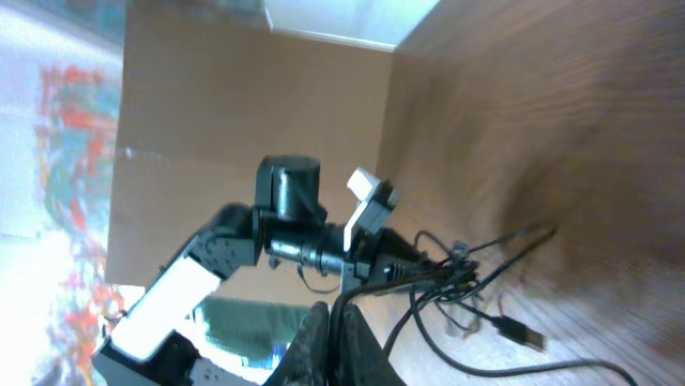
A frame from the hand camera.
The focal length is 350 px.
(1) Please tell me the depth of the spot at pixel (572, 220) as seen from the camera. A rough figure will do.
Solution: The camera is separated from the spot at pixel (572, 220) by 26 centimetres.
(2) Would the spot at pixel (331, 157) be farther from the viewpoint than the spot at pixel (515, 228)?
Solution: Yes
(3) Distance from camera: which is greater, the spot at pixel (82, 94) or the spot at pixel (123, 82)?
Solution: Of the spot at pixel (82, 94) and the spot at pixel (123, 82), the more remote from the camera is the spot at pixel (82, 94).
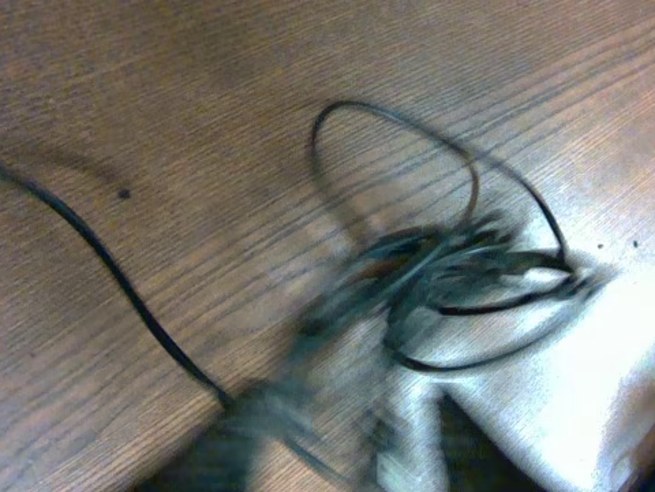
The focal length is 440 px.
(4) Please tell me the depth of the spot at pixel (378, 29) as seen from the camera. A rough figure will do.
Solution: The camera is separated from the spot at pixel (378, 29) by 19 centimetres.
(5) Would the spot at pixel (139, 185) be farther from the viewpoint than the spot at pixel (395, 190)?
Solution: No
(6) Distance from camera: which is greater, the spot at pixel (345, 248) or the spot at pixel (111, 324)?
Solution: Of the spot at pixel (345, 248) and the spot at pixel (111, 324), the more remote from the camera is the spot at pixel (345, 248).
